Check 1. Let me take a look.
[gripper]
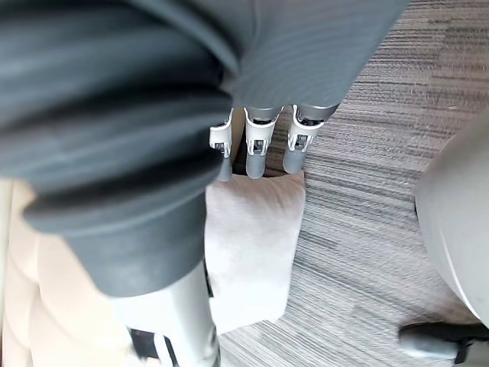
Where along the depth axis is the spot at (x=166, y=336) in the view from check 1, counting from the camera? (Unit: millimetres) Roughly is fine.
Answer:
67 millimeters
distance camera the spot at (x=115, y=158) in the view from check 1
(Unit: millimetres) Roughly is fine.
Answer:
47 millimeters
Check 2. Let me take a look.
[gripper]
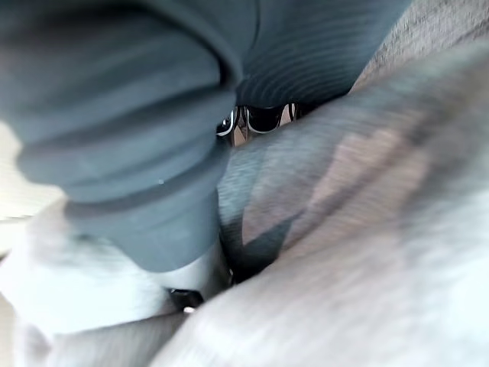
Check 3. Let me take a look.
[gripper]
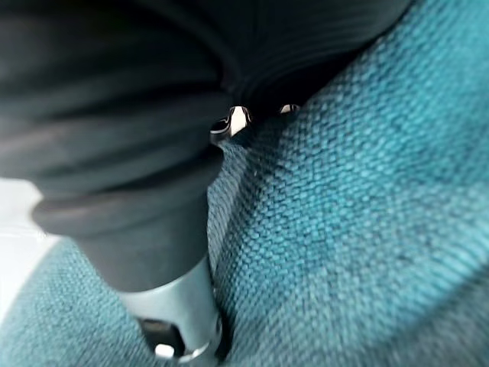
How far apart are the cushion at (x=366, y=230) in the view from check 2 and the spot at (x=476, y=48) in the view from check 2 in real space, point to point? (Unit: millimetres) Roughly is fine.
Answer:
81 millimeters
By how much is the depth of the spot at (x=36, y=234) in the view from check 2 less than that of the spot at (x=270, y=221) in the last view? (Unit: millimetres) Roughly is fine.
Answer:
22 millimeters
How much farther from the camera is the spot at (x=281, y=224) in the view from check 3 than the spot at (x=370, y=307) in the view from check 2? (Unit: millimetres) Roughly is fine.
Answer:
37 millimeters
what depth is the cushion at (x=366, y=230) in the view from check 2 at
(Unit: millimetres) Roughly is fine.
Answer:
43 millimeters
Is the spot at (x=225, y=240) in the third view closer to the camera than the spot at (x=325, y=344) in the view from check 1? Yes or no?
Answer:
yes
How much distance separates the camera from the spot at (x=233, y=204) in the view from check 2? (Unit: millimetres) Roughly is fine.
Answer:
75 millimeters
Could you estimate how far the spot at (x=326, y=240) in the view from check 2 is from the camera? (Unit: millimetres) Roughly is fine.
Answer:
51 millimeters
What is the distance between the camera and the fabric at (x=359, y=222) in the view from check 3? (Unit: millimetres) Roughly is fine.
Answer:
65 millimeters
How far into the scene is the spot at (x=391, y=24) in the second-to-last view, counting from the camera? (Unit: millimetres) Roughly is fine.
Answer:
68 millimeters
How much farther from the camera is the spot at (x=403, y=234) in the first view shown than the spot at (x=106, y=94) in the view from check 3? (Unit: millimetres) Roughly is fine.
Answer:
460 millimeters
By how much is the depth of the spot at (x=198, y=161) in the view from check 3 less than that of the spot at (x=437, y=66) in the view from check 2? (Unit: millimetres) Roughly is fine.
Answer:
21 millimeters
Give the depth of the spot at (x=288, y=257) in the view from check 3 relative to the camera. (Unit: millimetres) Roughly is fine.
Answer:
68 millimeters
